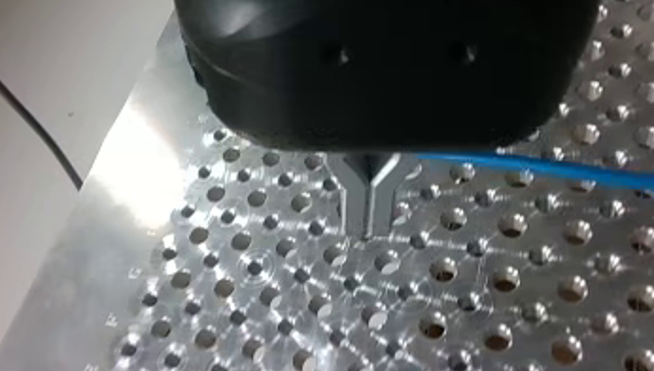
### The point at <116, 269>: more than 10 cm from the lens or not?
yes

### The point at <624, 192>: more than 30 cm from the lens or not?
no

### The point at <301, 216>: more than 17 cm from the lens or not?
yes

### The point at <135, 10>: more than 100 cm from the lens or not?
yes

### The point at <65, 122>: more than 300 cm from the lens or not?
no

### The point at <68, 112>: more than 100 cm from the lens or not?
yes

